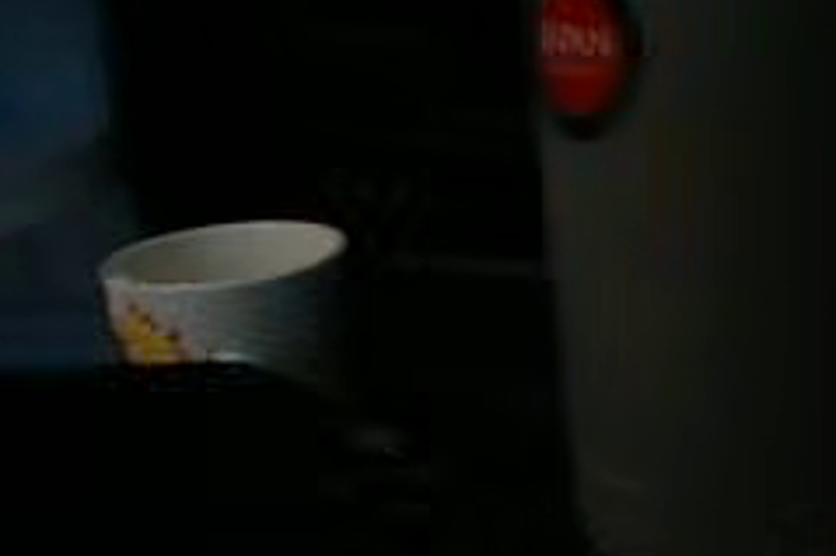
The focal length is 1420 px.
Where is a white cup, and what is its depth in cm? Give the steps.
Position in the image: (211, 291)
Edge pixels: (105, 294), (339, 307)
Size in the image = √((339 - 105)² + (307 - 294)²) = 234 px
True size ≈ 8.1 cm
Depth = focal length · true size / size in the image = 1420 · 8.1 / 234 = 49.2 cm
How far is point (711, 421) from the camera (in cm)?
40.5
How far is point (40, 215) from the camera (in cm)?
52.8
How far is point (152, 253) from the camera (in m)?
0.531
